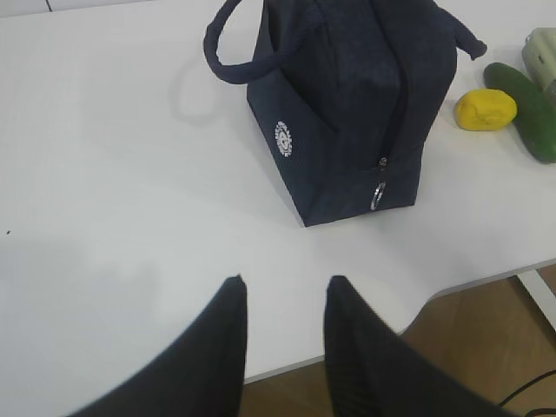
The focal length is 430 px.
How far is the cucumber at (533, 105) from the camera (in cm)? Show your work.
Real size: about 4.5 cm
Endpoints: (514, 118), (546, 98)
Size in pixels = sqrt((546 - 514)^2 + (118 - 98)^2) = 38 px
Distance from the camera = focal length * real size / size in pixels = 430 * 4.5 / 38 = 50.9 cm
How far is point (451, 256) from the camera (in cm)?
43.3
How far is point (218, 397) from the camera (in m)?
0.074
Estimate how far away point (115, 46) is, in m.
0.616
